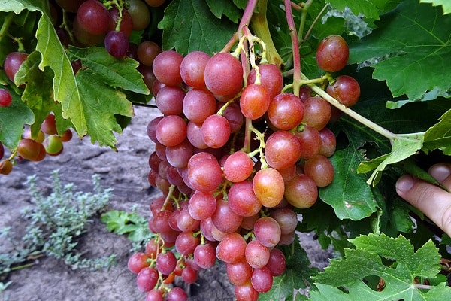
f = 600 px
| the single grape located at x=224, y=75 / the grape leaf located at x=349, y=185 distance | 9.9 cm |
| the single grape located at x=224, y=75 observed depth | 29.8 cm |
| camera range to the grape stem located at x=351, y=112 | 31.6 cm |
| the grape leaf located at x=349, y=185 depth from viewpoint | 33.7 cm |
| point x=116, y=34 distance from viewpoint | 33.6 cm |
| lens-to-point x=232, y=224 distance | 32.6 cm |
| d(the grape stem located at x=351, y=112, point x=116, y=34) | 13.7 cm |
